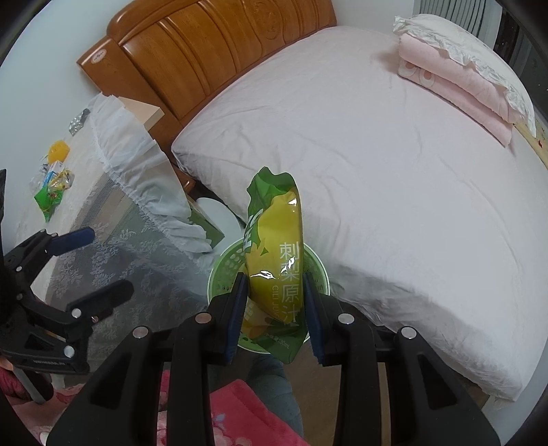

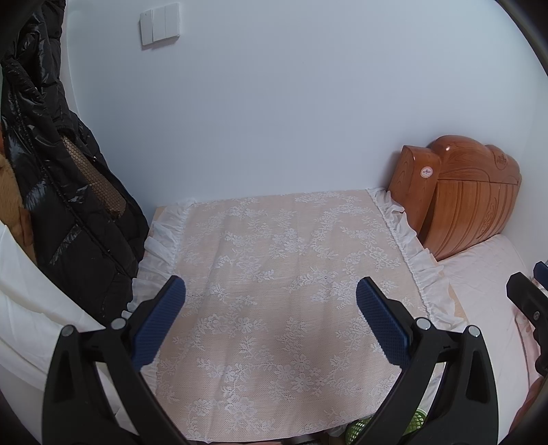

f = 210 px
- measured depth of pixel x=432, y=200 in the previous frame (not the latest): 441 millimetres
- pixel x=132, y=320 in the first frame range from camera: 450 millimetres
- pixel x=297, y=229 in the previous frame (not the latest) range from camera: 113 millimetres
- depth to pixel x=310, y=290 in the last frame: 398 millimetres
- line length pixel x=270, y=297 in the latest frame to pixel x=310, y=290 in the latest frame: 80 millimetres
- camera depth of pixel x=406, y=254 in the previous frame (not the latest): 411 millimetres
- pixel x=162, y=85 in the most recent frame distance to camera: 344 millimetres
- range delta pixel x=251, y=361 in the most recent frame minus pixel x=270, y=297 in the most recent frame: -92 millimetres
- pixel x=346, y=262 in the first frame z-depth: 443 millimetres
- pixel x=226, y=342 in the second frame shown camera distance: 322 millimetres
